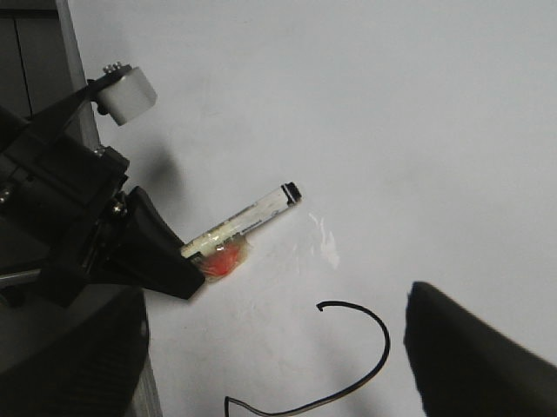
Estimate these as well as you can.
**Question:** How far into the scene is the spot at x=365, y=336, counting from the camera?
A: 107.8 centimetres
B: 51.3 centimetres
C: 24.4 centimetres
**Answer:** C

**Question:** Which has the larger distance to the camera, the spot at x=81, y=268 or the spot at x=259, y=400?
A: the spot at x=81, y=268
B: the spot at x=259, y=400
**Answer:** B

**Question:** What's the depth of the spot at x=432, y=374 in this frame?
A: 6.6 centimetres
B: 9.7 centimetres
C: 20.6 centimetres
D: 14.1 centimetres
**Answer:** B

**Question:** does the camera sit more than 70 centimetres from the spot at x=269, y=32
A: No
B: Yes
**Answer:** A

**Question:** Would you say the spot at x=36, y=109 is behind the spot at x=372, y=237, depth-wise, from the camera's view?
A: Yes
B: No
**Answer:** A

